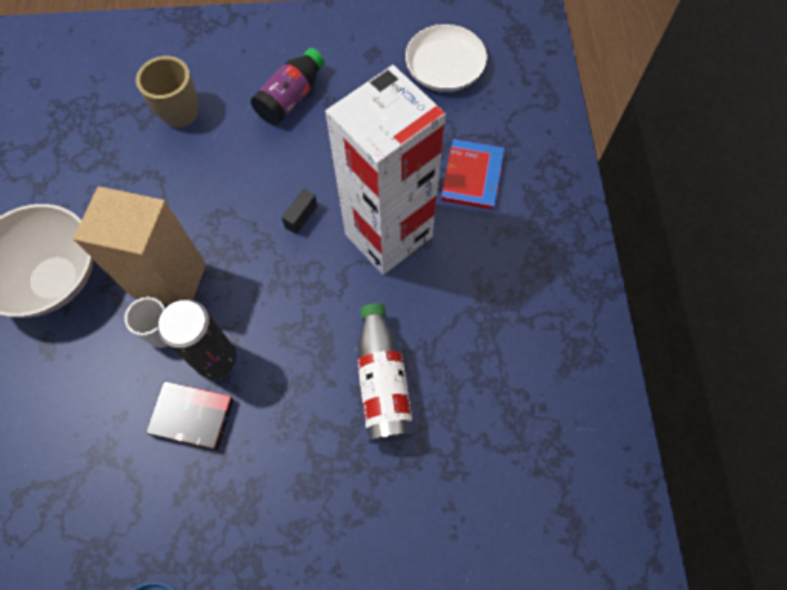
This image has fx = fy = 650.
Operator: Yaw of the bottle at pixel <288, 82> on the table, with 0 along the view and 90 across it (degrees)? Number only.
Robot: 36
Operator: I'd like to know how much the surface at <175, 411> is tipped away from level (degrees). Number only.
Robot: 0
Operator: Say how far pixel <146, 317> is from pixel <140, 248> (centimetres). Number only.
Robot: 15.2
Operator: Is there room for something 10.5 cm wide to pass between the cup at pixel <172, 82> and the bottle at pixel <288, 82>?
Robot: No
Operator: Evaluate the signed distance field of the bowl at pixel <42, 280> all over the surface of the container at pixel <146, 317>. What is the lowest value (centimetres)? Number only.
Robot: 6.9
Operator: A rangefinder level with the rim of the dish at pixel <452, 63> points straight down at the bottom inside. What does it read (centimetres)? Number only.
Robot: 1.8
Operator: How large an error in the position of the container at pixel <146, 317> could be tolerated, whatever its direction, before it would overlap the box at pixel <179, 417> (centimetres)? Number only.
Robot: 4.8
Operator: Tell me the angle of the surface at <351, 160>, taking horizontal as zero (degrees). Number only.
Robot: 90
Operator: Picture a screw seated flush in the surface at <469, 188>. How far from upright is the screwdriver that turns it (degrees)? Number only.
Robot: 0
